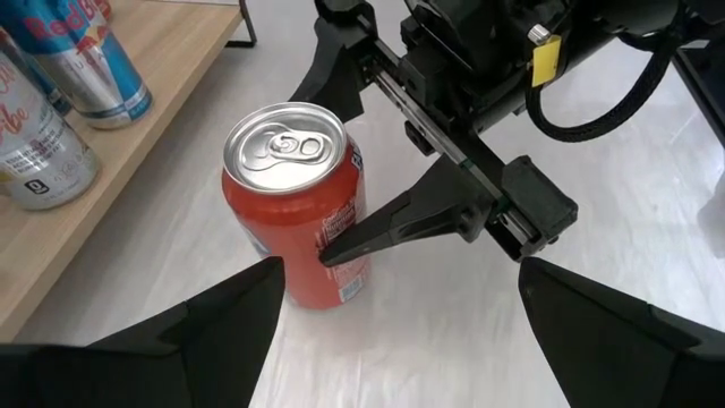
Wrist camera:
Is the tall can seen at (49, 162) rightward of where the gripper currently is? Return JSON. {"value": false}
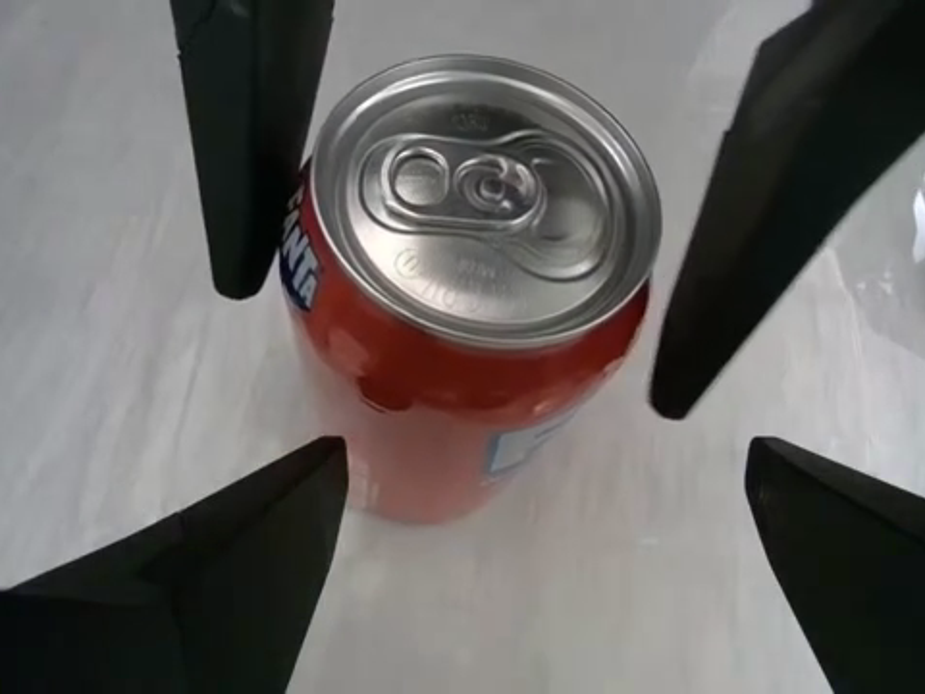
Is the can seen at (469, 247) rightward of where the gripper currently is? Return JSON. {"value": false}
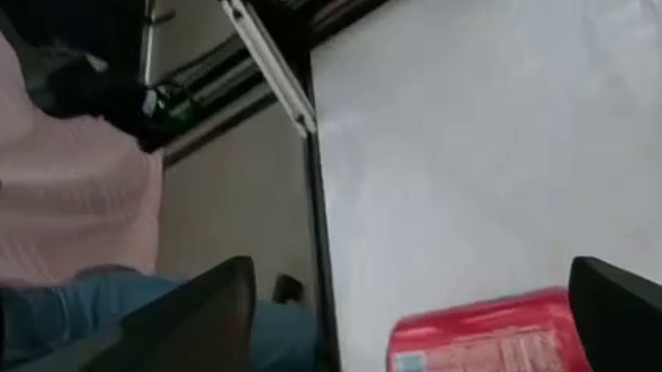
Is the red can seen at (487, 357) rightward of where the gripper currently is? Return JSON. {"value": true}
